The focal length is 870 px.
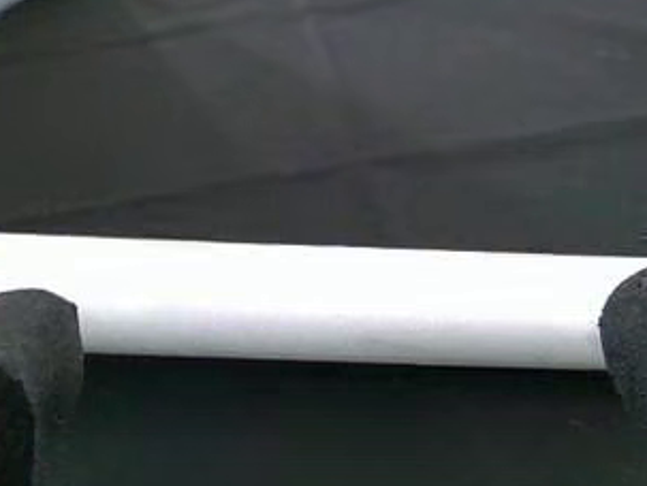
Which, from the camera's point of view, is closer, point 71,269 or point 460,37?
point 71,269

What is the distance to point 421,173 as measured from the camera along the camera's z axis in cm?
34.1

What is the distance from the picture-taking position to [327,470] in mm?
207

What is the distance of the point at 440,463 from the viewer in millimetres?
205

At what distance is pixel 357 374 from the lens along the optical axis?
0.757ft

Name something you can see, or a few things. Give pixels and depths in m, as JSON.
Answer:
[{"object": "leg", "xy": [131, 295], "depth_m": 0.220}]

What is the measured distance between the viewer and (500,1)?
20.30 inches

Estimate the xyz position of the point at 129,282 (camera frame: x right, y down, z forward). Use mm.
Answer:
(-50, 10, 222)

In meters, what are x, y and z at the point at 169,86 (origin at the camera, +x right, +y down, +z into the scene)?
(-0.084, -0.085, 0.463)

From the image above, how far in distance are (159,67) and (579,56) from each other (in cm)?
23.0

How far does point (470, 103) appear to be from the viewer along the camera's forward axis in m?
0.394

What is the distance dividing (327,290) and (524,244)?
10.2cm

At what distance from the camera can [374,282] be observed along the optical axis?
215 millimetres

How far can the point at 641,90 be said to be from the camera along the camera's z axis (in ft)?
1.273

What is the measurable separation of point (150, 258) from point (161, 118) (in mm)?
213

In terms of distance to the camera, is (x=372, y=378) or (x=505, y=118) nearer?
(x=372, y=378)

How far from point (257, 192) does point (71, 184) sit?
0.279ft

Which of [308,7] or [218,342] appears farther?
[308,7]
